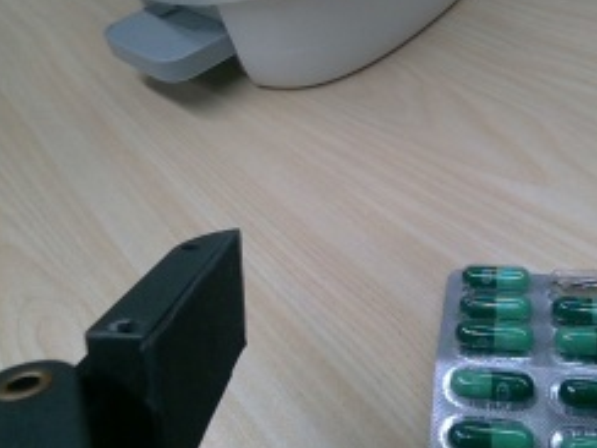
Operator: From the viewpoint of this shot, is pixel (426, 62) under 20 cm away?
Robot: nope
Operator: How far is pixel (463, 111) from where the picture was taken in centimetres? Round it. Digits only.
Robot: 22
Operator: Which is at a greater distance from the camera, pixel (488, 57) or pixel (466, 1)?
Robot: pixel (466, 1)
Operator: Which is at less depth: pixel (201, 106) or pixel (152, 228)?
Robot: pixel (152, 228)
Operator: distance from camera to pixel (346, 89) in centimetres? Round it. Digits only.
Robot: 25
